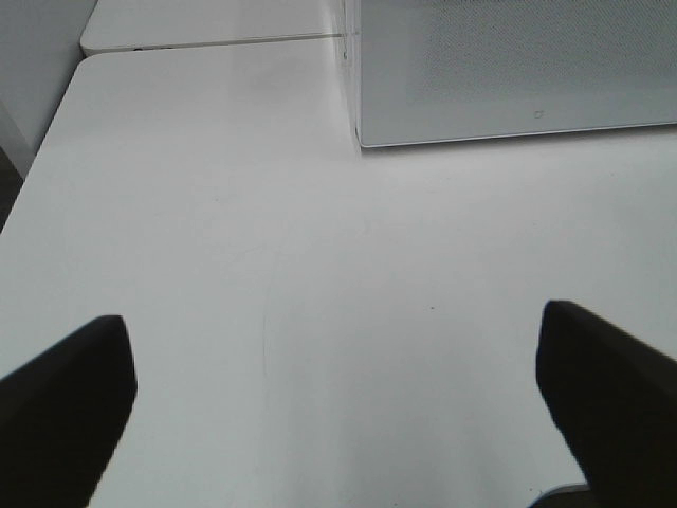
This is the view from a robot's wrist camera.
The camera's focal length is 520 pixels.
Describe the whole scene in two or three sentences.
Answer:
A mostly bare, pale surface fills the view, with a grey finely textured panel in a light frame standing at the upper right. Dark, blurry gripper fingers reach in from the lower left and lower right. A few tiny specks and faint marks are visible on the surface.
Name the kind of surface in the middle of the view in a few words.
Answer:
A plain white tabletop
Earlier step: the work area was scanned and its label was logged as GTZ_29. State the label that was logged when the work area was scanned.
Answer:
The logged label was GTZ_29.
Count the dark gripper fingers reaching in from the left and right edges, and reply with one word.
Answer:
Two
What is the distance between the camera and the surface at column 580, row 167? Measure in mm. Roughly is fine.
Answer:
It's about 526 millimeters away.
